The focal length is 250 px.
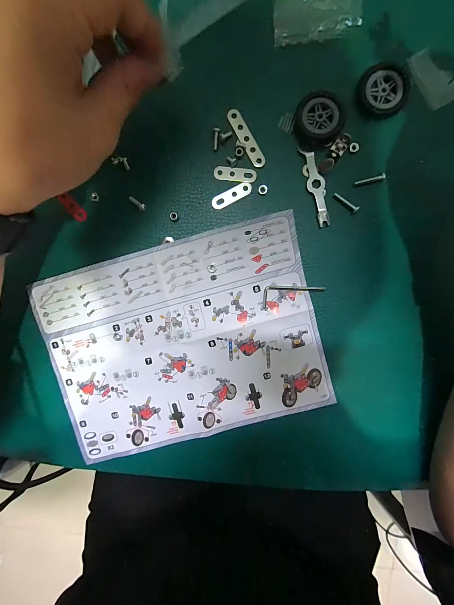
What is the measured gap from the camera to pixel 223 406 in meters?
0.220

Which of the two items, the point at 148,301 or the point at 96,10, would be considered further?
the point at 148,301

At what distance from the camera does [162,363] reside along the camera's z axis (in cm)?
21.6

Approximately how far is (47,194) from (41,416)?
20.0 cm

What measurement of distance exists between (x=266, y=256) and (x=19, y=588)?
157.6 cm

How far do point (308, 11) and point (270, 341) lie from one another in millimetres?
253

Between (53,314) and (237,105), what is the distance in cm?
22.9

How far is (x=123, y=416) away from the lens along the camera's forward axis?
0.730 feet

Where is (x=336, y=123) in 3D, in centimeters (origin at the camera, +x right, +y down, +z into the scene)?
(8.4, -13.7, 19.1)

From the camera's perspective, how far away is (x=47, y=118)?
11.3 cm

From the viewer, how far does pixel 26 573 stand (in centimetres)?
97.2

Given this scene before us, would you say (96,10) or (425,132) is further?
(425,132)

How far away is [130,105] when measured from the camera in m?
0.150

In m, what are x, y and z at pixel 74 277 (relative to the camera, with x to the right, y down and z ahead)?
(-0.129, -0.021, 0.210)

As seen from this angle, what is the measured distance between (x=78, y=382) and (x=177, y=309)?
110mm

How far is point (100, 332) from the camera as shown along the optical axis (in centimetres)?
21.7

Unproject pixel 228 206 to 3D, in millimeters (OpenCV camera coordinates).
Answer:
(1, -79, 207)

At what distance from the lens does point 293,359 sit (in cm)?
21.4

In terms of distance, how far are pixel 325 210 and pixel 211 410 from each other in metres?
0.193

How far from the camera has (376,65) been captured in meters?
0.188
